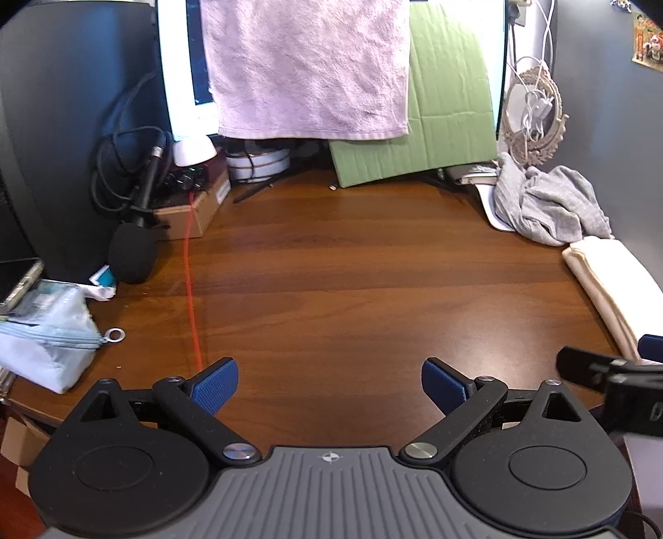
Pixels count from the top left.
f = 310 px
The estimated depth of the surface at (x=490, y=64) from the camera is 38.5 centimetres.
The direct distance between the surface at (x=490, y=64) and the surface at (x=466, y=166) works out to 20.9 centimetres.
Straight-line distance, the surface at (x=89, y=194) to the surface at (x=279, y=178): 33.3 centimetres.
A straight line from the surface at (x=203, y=360) to the surface at (x=544, y=176) would be 56.1 centimetres long.
Between the surface at (x=89, y=194) and the surface at (x=279, y=178), the more distant from the lens is the surface at (x=279, y=178).
The distance from the camera to the surface at (x=544, y=176) is 40.6 centimetres.
